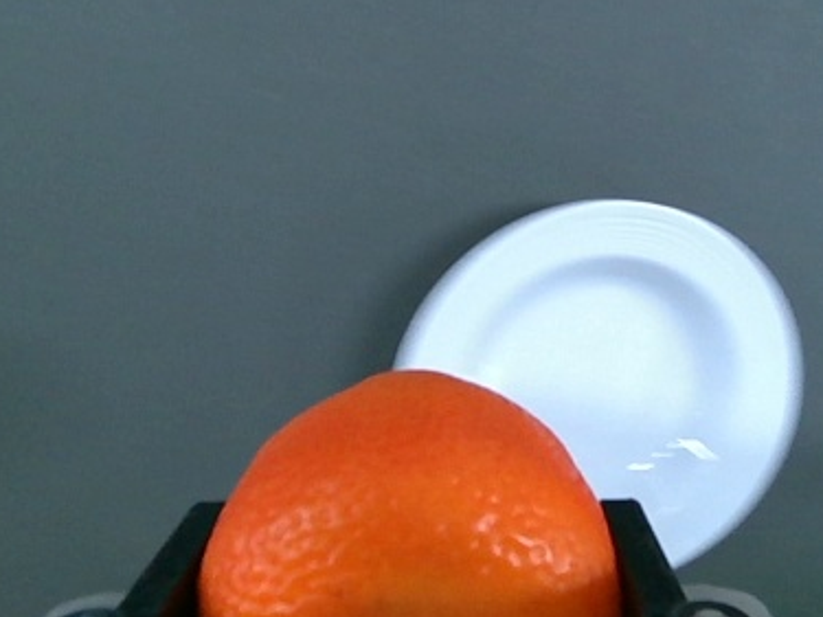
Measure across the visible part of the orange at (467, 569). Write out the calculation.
Actual size ≈ 6.3 cm
Edge pixels: (203, 569), (617, 569)
Size in the image = 617 - 203 = 414 px
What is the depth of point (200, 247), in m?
0.427
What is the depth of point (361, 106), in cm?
42.7
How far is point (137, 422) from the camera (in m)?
0.440
